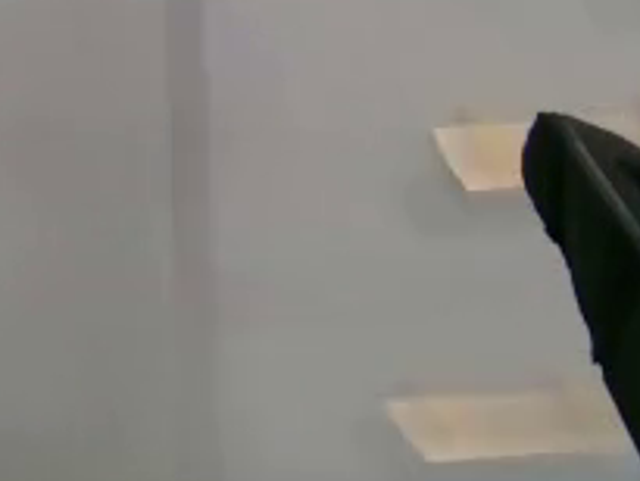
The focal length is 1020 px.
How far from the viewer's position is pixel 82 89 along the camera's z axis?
48.9cm

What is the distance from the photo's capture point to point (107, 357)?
2.032ft

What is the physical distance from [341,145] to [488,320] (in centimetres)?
17.3

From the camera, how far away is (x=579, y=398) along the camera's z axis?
2.360 feet

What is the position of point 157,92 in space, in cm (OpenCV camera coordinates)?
(-8.0, -7.3, 50.0)

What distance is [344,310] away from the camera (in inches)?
24.72

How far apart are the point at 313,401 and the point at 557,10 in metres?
0.290

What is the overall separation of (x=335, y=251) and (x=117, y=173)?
0.137 m

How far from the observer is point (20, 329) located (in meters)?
0.591

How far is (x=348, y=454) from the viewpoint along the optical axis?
2.368 ft

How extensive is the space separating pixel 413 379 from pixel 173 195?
221mm

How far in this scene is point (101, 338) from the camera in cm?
60.8

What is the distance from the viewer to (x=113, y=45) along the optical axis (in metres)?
0.477

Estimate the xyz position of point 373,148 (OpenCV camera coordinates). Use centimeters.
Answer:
(2.5, -4.8, 55.0)

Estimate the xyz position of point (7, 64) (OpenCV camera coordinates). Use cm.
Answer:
(-14.9, -8.5, 47.1)

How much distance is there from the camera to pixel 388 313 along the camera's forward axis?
2.091 feet
